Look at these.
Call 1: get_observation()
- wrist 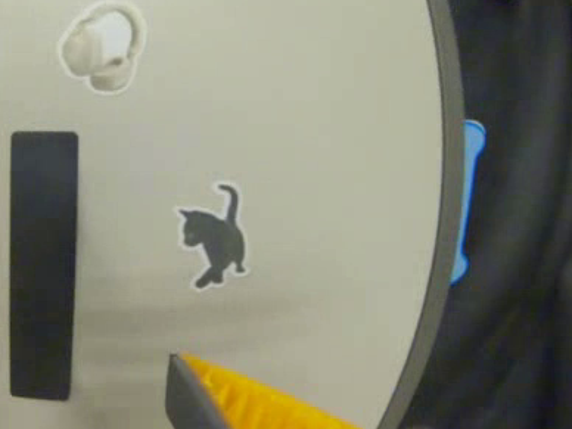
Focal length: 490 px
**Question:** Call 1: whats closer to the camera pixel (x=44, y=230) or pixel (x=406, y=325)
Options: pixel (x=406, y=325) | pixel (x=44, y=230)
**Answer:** pixel (x=44, y=230)

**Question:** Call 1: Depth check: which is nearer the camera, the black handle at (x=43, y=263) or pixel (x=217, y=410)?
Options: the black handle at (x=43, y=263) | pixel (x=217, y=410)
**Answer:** pixel (x=217, y=410)

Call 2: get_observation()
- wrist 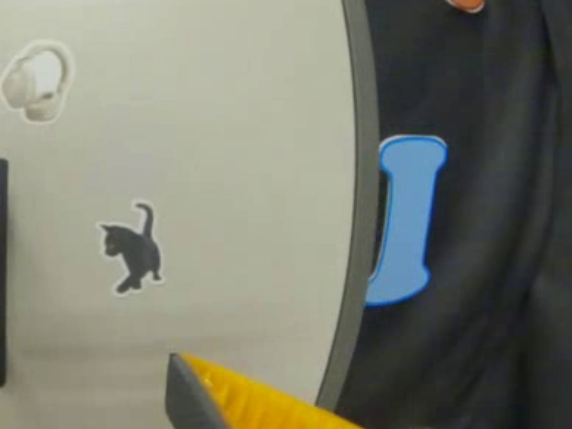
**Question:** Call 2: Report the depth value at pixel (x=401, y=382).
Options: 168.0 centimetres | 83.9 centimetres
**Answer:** 83.9 centimetres

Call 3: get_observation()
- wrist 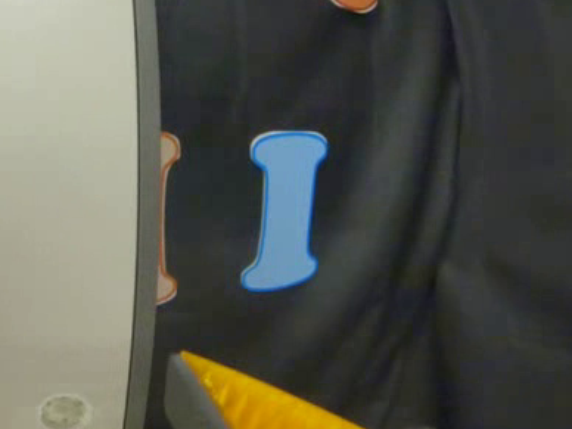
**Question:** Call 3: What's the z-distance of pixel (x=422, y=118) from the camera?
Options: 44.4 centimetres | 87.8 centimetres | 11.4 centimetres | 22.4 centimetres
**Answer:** 87.8 centimetres

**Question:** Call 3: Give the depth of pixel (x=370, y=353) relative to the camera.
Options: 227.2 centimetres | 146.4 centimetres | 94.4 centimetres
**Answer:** 94.4 centimetres

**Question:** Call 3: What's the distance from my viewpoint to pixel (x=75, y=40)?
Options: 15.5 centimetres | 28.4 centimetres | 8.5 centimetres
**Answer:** 28.4 centimetres

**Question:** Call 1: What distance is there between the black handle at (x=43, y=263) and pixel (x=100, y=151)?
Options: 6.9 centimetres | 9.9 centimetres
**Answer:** 6.9 centimetres

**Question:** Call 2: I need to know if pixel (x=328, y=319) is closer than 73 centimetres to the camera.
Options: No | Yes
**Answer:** Yes

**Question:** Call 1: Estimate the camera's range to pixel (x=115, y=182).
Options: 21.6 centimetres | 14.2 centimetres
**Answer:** 21.6 centimetres

